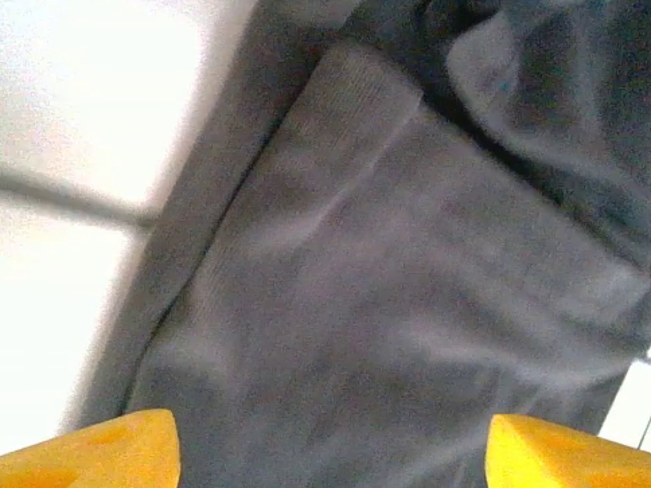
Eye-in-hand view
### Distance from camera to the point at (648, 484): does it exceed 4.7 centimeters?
yes

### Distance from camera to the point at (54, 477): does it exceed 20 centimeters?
no

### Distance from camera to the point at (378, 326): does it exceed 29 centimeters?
no

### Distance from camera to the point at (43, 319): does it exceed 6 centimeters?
yes

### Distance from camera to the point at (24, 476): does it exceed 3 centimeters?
yes

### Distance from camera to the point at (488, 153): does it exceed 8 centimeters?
yes

